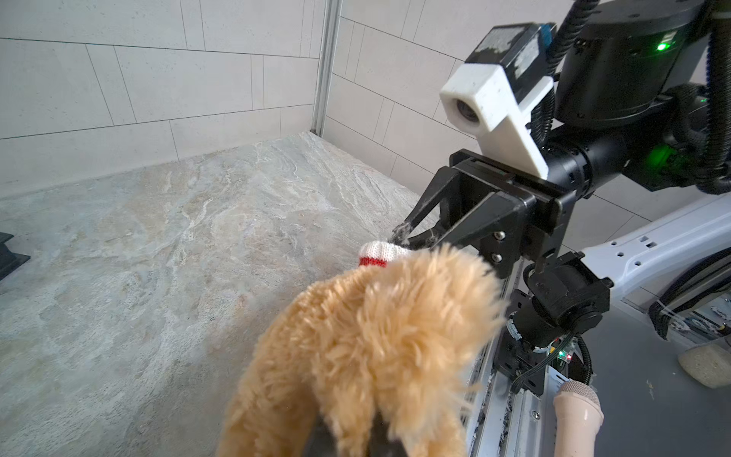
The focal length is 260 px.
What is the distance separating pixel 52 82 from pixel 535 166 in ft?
2.194

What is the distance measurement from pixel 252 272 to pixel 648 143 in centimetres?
45.6

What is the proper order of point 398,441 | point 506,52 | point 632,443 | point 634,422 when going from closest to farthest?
point 398,441 → point 506,52 → point 632,443 → point 634,422

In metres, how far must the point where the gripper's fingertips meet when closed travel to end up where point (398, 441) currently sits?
0.036

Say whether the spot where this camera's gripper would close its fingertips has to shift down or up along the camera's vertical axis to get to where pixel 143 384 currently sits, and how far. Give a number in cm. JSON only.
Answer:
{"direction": "down", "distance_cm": 9.2}

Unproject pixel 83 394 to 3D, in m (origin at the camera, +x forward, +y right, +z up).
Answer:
(0.259, -0.275, -0.143)

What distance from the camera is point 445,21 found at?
60.1 cm

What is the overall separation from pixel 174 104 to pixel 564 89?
2.209 feet

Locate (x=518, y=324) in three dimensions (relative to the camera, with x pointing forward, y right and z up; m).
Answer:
(0.427, 0.278, -0.128)

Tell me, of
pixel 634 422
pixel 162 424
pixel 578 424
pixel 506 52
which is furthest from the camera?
pixel 634 422

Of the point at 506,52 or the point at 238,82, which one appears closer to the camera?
the point at 506,52

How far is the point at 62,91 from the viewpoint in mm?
416

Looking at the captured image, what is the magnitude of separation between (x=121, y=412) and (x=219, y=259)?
210 mm

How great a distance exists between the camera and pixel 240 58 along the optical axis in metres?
0.608

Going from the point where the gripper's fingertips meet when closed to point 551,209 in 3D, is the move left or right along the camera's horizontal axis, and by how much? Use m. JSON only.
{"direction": "right", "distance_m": 0.131}

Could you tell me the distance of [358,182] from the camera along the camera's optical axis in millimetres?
701

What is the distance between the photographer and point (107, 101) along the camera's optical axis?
464 mm

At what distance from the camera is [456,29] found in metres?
0.596

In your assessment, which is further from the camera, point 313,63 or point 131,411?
point 313,63

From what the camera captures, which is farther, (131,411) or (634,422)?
(634,422)

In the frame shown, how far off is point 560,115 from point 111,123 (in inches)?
27.15

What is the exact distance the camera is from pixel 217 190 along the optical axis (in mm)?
538

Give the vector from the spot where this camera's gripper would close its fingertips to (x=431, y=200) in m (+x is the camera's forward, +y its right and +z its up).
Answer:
(0.110, 0.064, 0.082)

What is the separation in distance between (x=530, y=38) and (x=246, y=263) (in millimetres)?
416

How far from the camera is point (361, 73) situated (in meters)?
0.762

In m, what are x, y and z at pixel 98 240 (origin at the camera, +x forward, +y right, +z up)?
(0.388, -0.388, 0.005)

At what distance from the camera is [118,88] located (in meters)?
0.468
